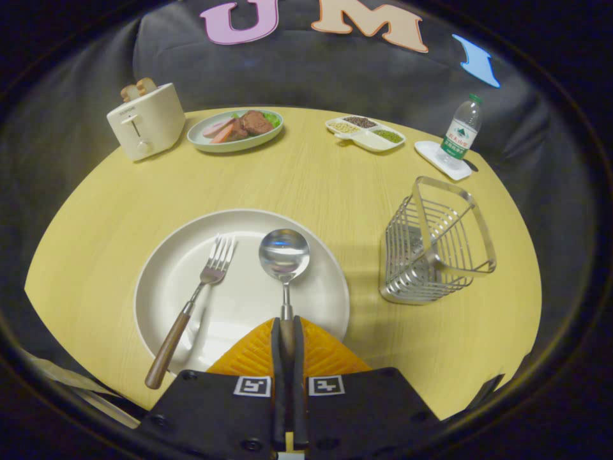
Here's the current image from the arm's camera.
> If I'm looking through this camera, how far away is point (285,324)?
4.9 inches
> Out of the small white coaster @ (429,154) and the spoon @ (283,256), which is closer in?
The spoon
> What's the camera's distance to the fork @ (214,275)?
7.8 inches
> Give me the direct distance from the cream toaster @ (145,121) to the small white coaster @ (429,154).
24.2 inches
